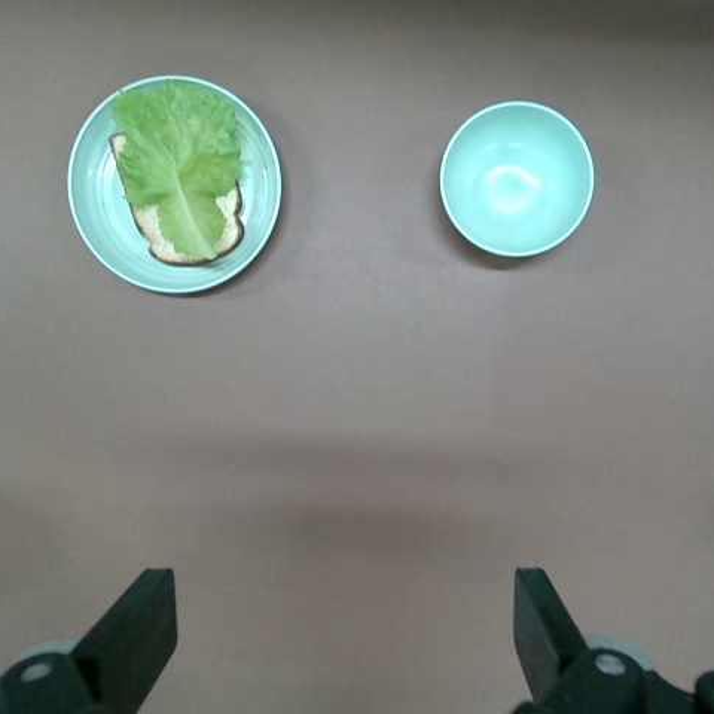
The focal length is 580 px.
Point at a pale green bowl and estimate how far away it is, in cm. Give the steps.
Location: (518, 162)
Edges: (516, 101), (516, 256)
Size in the image = 256 - 101 = 155 px
Actual size ≈ 13.7 cm
Distance = focal length * actual size / size in the image = 580 * 13.7 / 155 = 51.3 cm
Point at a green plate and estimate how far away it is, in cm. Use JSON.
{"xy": [95, 189], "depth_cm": 54.8}
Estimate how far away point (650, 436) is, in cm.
57.3
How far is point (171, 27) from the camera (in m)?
0.55
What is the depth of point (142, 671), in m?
0.13
